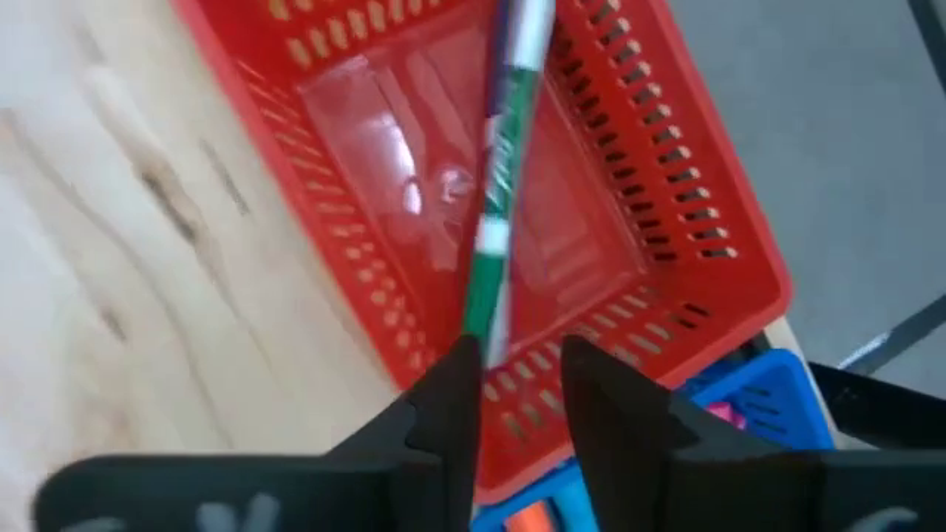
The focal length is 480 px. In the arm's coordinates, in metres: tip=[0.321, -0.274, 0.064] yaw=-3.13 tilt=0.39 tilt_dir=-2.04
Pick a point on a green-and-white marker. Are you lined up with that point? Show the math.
Green-and-white marker: at (500, 192)
Going straight down, the gripper lands at: (476, 321)
Gap right in the image: about 0.007 m
Gap up in the image: about 0.043 m
Image right, in the arm's axes = (cos(yaw), sin(yaw)) = (cos(-3.13), sin(-3.13)) = (-1.000, -0.012)
Image up, in the arm's axes = (-sin(yaw), cos(yaw)) = (0.012, -1.000)
Move = gap right * image right + gap up * image up = 0.007 * (-1.000, -0.012) + 0.043 * (0.012, -1.000) = (-0.006, -0.043) m
New position = tip + move = (0.321, -0.274) + (-0.006, -0.043) = (0.315, -0.317) m
Distance to move = sqrt((-0.006)^2 + (-0.043)^2) = 0.043 m
Lined up (within 0.02 m)? 0.043 >= 0.02, so no
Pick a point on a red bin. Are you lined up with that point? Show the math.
Red bin: at (593, 222)
Going straight down, the gripper lands at: (476, 321)
Gap right in the image: about 0.050 m
Gap up in the image: about 0.035 m
Image right, in the arm's axes = (cos(yaw), sin(yaw)) = (cos(-3.13), sin(-3.13)) = (-1.000, -0.012)
Image up, in the arm's axes = (-sin(yaw), cos(yaw)) = (0.012, -1.000)
Move = gap right * image right + gap up * image up = 0.050 * (-1.000, -0.012) + 0.035 * (0.012, -1.000) = (-0.050, -0.036) m
New position = tip + move = (0.321, -0.274) + (-0.050, -0.036) = (0.271, -0.310) m
Distance to move = sqrt((-0.050)^2 + (-0.036)^2) = 0.062 m
Lined up (within 0.02 m)? 0.062 >= 0.02, so no
